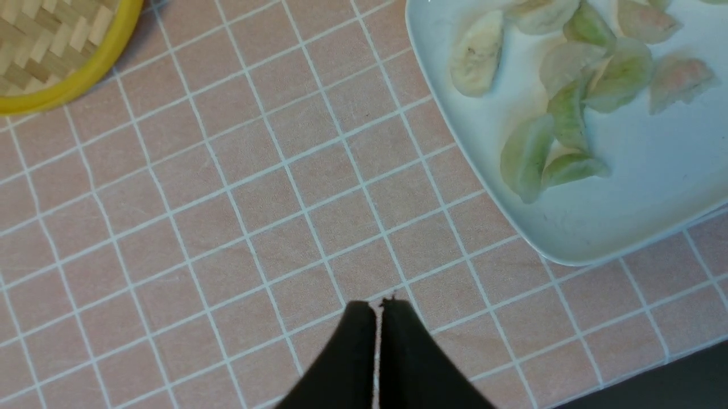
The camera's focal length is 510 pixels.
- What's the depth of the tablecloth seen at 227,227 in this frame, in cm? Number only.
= 38.5
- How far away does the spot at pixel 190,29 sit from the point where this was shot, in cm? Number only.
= 40.1
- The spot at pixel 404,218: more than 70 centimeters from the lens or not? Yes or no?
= no
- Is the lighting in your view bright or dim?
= Dim
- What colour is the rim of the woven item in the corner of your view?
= Yellow
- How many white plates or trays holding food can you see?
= You can see one white plate or tray holding food.
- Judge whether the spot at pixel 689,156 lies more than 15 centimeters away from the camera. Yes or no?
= yes
